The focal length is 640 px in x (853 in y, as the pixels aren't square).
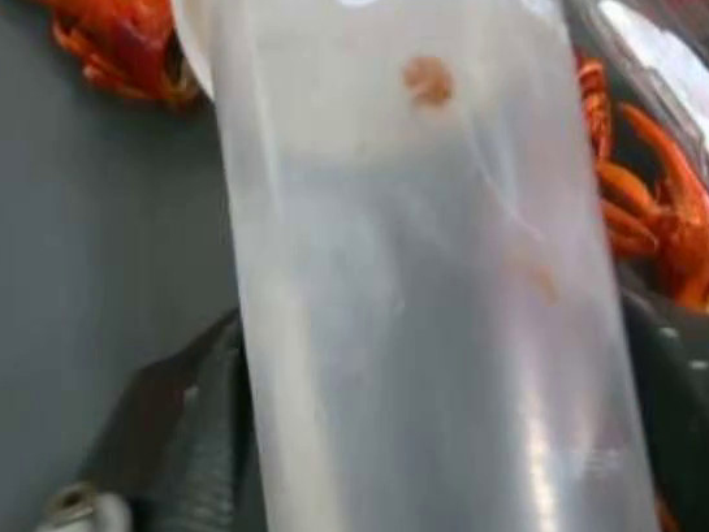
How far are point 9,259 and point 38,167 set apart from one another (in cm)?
2.3

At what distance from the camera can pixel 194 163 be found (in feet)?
0.569

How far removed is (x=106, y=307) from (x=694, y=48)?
216mm

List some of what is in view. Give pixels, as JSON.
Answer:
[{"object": "cup", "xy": [427, 327]}]

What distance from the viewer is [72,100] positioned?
176 mm

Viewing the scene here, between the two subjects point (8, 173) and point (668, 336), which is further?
point (8, 173)

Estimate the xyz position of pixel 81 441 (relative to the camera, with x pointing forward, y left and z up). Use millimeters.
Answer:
(131, 56, -27)

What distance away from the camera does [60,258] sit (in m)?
0.151

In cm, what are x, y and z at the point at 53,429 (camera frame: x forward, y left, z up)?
(13.1, 6.2, -2.5)

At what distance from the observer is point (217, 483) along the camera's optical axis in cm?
10.3

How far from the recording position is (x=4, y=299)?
0.143 meters

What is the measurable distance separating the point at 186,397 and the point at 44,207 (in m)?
0.078

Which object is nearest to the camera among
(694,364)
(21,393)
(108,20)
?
(694,364)

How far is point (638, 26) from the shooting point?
200mm

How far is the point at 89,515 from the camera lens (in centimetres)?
8.4

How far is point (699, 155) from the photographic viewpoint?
0.585 ft

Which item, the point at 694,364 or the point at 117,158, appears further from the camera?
the point at 117,158

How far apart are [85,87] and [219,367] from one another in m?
0.101
